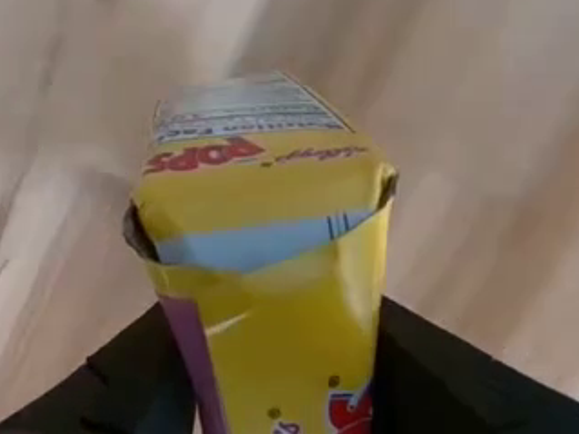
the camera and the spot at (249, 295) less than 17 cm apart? yes
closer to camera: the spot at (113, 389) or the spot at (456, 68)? the spot at (113, 389)
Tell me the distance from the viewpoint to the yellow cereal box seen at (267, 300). ~7.2 cm
